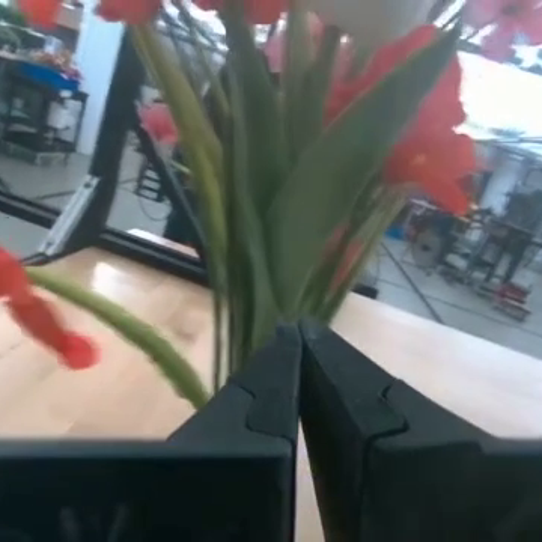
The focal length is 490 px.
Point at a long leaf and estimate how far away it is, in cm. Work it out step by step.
Pixel: (337, 164)
Edge pixels: (320, 137), (375, 171)
Size in pixels = √((375 − 320)² + (171 − 137)²) = 65 px
Physical size ≈ 1.5 cm
Distance = focal length × physical size ÷ size in pixels = 490 × 1.5 ÷ 65 = 11.3 cm
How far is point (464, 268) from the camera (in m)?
4.47
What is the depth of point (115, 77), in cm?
70.8
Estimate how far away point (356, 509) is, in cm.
6.8
